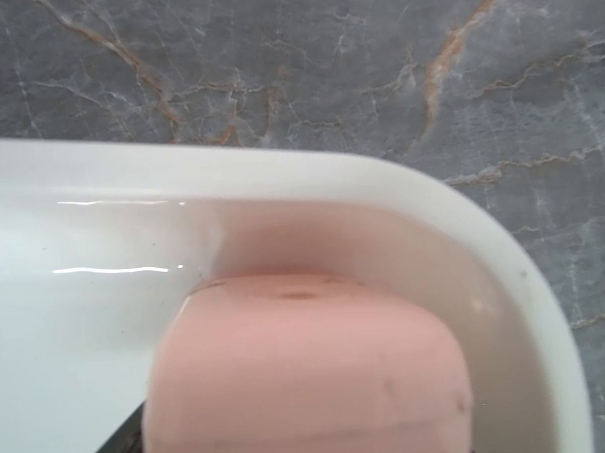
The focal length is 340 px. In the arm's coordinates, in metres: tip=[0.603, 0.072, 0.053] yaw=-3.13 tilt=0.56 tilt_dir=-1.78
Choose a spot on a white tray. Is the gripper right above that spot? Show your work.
White tray: at (7, 271)
Spot straight below the gripper: (274, 370)
Gap right in the picture: about -0.090 m
Gap up in the picture: about 0.036 m
Picture right, in the arm's axes = (cos(yaw), sin(yaw)) = (cos(-3.13), sin(-3.13)) = (-1.000, -0.012)
Picture up, in the arm's axes = (-sin(yaw), cos(yaw)) = (0.012, -1.000)
Move = gap right * picture right + gap up * picture up = -0.090 * (-1.000, -0.012) + 0.036 * (0.012, -1.000) = (0.090, -0.035) m
Target = tip + move = (0.603, 0.072) + (0.090, -0.035) = (0.693, 0.037) m
Length of the move = sqrt(0.090^2 + (-0.035)^2) = 0.097 m
Lined up (within 0.02 m)? 0.097 >= 0.02, so no
